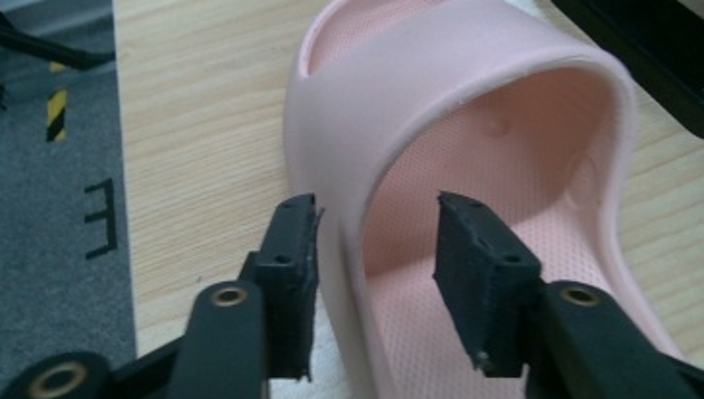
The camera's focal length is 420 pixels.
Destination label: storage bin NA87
Input: From the camera, how far is the pink slipper at (x=463, y=166), in cm? Leave out the unit.
Output: 16.8
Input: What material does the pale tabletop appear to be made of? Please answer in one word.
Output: Wood
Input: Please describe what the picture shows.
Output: The picture shows a black two-fingered gripper positioned around the side of a pink slipper resting on a light wooden surface, with a grey floor visible to the left.
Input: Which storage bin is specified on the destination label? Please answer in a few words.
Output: Storage bin NA87
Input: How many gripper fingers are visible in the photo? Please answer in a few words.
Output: Two gripper fingers
